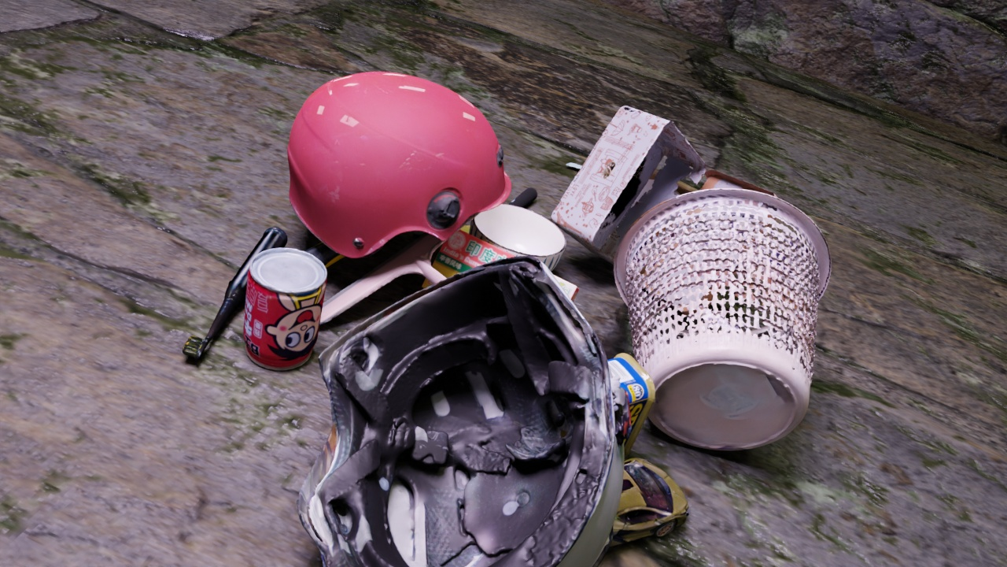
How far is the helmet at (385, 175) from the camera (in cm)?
75.3
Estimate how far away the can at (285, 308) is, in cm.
64.8
